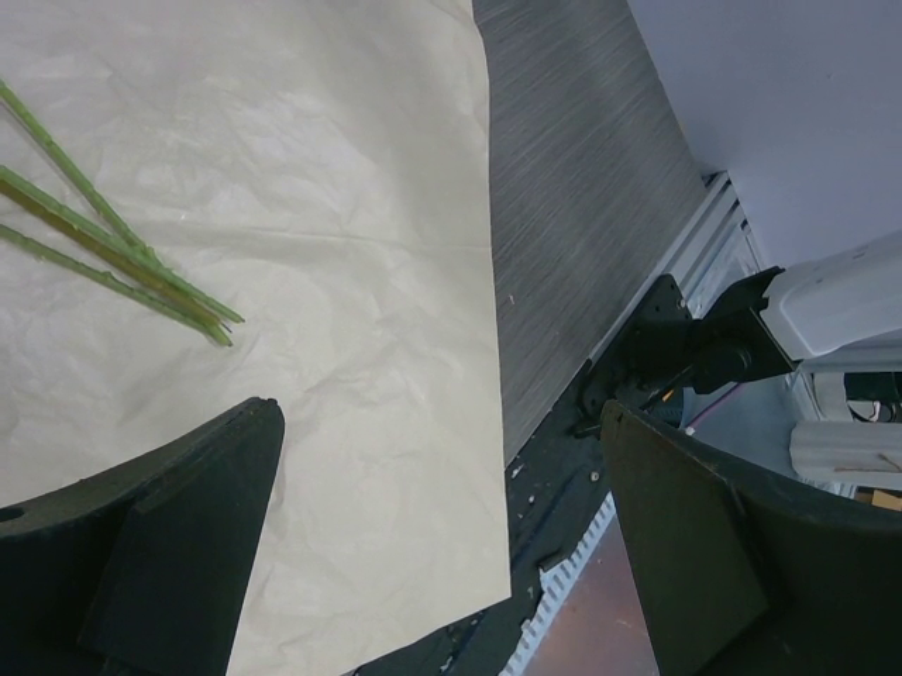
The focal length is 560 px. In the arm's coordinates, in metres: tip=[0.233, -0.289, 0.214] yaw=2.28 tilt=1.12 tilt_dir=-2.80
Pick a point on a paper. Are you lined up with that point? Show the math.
Paper: pixel (292, 148)
Where the gripper would land if it went straight down: (229, 408)
Error right in the image ≈ 0.029 m
Error up in the image ≈ 0.158 m
Image right, in the arm's axes = (cos(yaw), sin(yaw)) = (cos(2.28), sin(2.28)) = (-0.651, 0.759)
Image up, in the arm's axes = (-sin(yaw), cos(yaw)) = (-0.759, -0.651)
Move = error right × image right + error up × image up = 0.029 × (-0.651, 0.759) + 0.158 × (-0.759, -0.651) = (-0.139, -0.081) m
New position = tip + move = (0.233, -0.289) + (-0.139, -0.081) = (0.094, -0.370) m
Distance to move = √((-0.139)² + (-0.081)²) = 0.161 m
Lined up (within 0.02 m)? 0.161 ≥ 0.02, so no
